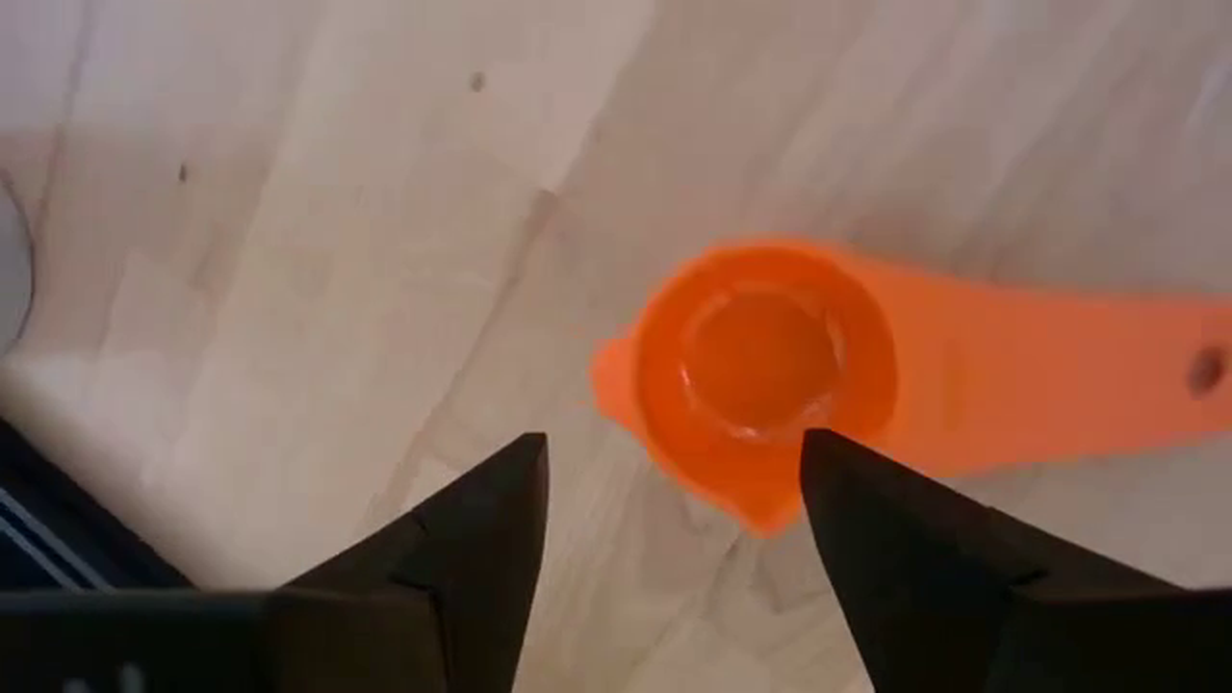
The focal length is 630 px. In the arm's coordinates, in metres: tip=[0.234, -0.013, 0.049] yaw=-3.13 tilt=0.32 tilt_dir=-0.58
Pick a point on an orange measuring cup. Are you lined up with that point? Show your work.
Orange measuring cup: pixel (976, 376)
Going straight down, the gripper lands at: (714, 397)
Offset right in the picture ~ 0.054 m
Offset up in the picture ~ 0.011 m
Picture right, in the arm's axes = (cos(yaw), sin(yaw)) = (cos(-3.13), sin(-3.13)) = (-1.000, -0.012)
Picture up, in the arm's axes = (-sin(yaw), cos(yaw)) = (0.012, -1.000)
Move = offset right * picture right + offset up * picture up = 0.054 * (-1.000, -0.012) + 0.011 * (0.012, -1.000) = (-0.054, -0.012) m
Target = tip + move = (0.234, -0.013) + (-0.054, -0.012) = (0.180, -0.025) m
Length of the move = sqrt((-0.054)**2 + (-0.012)**2) = 0.055 m
Lined up (within 0.02 m)? 0.055 >= 0.02, so no
